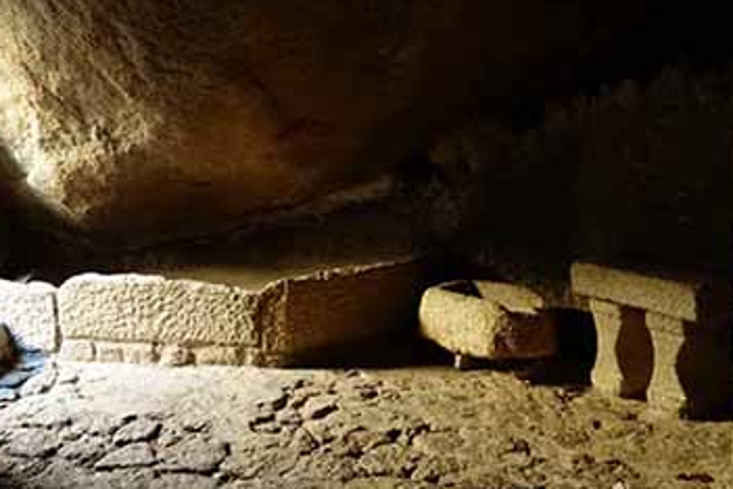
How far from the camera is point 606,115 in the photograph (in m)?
5.30

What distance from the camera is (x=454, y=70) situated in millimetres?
5320

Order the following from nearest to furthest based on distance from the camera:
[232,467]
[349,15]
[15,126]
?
[232,467]
[349,15]
[15,126]

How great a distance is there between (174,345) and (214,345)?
0.26 meters

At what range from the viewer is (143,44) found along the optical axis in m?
4.80

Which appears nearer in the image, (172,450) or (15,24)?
(172,450)

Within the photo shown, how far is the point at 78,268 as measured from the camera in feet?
21.2

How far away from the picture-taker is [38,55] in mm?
5051

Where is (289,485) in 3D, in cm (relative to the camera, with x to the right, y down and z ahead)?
(-33, 101, 377)

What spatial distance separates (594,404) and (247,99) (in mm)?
2519

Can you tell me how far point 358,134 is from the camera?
18.6 feet

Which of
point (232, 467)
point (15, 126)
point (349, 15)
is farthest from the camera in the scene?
point (15, 126)

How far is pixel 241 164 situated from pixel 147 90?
84 centimetres

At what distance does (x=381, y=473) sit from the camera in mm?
3923

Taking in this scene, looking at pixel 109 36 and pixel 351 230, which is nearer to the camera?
pixel 109 36

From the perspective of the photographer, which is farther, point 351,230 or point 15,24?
point 351,230

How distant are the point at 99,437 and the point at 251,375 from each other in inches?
44.0

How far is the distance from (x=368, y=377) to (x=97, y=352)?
1.70 m

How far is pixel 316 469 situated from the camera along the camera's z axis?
12.9 feet

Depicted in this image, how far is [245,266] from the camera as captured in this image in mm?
6104

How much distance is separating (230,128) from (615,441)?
2.75 metres

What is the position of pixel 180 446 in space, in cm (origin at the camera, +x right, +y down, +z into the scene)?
(-87, 94, 416)

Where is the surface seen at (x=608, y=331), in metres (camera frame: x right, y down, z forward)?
(1.26, 0.45, 4.88)
